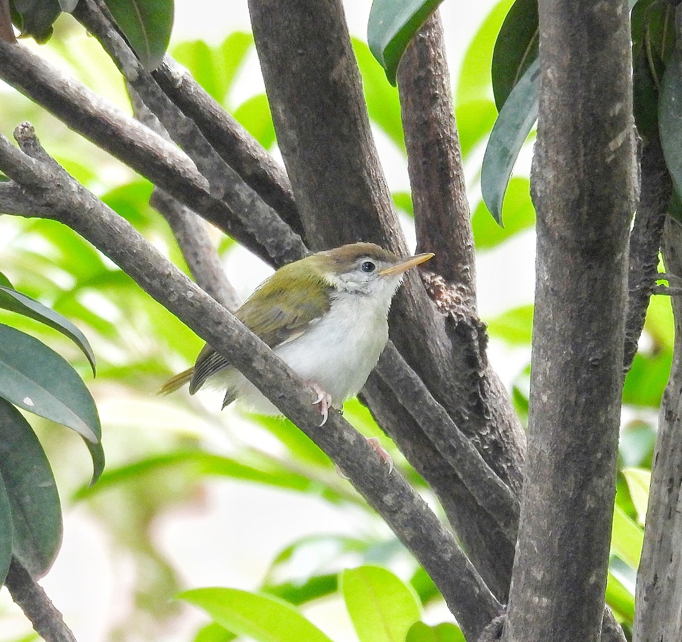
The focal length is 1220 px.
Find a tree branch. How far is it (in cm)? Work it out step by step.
Pixel: (436, 160)
Edge pixels: (424, 23), (471, 309)
Apparent size = sqrt((471 - 424)**2 + (309 - 23)**2) = 290 px
Actual size ~ 9.2 cm
Depth = focal length * actual size / apparent size = 1220 * 9.2 / 290 = 38.7 cm
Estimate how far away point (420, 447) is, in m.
0.359
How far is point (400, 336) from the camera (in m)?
0.364
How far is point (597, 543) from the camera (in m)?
0.297
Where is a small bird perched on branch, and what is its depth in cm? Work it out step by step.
Pixel: (314, 324)
Edge pixels: (162, 394), (430, 253)
Apparent size = sqrt((430 - 162)**2 + (394 - 253)**2) = 303 px
Actual size ~ 10.8 cm
Depth = focal length * actual size / apparent size = 1220 * 10.8 / 303 = 43.5 cm
